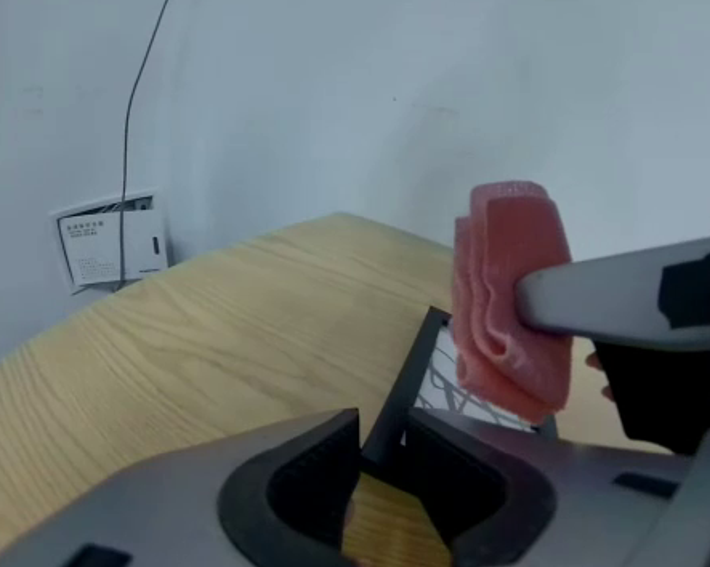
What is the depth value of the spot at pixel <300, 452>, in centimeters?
6.6 centimeters
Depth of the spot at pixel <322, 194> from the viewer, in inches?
20.2 inches
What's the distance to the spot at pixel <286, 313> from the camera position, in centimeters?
19.1 centimeters
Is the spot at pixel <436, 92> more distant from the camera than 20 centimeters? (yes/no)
yes
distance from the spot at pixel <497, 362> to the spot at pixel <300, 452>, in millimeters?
81 millimeters
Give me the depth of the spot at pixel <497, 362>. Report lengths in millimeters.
86 millimeters
